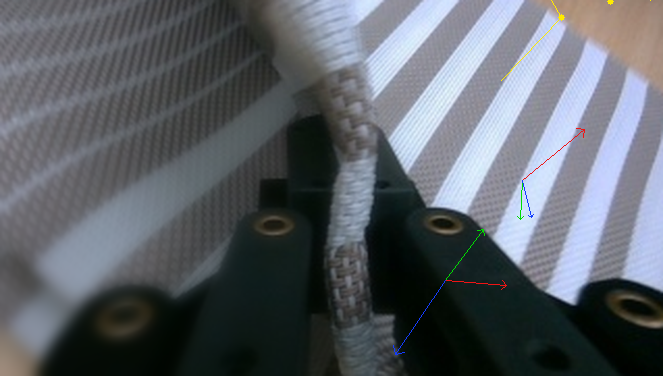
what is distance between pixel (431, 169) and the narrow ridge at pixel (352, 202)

Close to 7.6 cm.

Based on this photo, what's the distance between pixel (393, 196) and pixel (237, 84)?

Around 6.9 cm.

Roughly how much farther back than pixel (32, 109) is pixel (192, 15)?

Roughly 4.1 cm.

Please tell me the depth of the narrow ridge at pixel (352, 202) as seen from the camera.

Maybe 8.5 cm.

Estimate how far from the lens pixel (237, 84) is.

The depth is 13.4 cm.

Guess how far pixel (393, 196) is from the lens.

The camera is 8.8 cm from pixel (393, 196).

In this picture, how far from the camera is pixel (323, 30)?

That's 8.5 cm.

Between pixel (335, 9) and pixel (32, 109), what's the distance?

It's about 7.2 cm.

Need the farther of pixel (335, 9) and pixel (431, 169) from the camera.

Pixel (431, 169) is further away.

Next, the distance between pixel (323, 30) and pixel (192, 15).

Somewhere around 7.3 cm.

